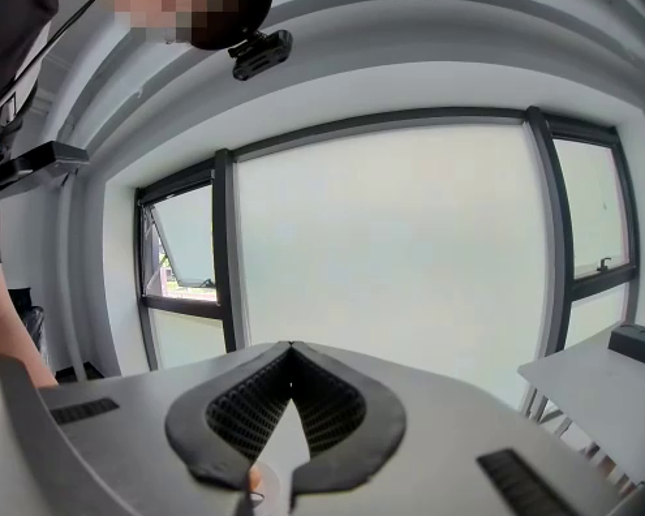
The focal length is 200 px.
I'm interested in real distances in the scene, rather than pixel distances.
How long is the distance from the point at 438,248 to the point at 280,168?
2.674 feet

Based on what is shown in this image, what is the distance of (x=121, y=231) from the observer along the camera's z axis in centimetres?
95.1

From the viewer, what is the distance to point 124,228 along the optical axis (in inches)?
38.16

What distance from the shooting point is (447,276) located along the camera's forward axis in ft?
2.632

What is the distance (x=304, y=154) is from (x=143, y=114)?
926mm

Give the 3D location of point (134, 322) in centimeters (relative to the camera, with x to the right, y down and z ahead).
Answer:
(-133.7, 50.7, 102.4)

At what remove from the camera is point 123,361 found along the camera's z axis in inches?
35.00

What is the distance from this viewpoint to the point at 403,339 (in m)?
0.856

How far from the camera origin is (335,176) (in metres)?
0.864

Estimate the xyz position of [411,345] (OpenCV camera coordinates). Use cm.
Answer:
(40.9, 39.9, 85.1)

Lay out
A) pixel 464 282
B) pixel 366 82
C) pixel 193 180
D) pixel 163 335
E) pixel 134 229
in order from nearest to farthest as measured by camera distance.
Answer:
1. pixel 366 82
2. pixel 464 282
3. pixel 193 180
4. pixel 134 229
5. pixel 163 335

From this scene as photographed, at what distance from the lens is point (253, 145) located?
34.05 inches

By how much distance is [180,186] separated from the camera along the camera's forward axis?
0.962m

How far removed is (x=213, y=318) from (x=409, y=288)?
993mm

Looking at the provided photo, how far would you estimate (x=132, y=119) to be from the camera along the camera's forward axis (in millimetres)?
624

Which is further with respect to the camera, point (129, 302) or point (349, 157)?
point (129, 302)

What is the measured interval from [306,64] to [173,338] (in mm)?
1740

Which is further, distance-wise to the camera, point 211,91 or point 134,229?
point 134,229

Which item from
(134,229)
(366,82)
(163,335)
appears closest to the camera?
(366,82)

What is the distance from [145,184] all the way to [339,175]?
4.496 ft

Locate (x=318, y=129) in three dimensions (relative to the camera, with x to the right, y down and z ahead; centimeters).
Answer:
(-0.3, -58.1, 79.5)

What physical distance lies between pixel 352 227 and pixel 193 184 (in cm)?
92.7

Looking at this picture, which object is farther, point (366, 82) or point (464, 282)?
point (464, 282)
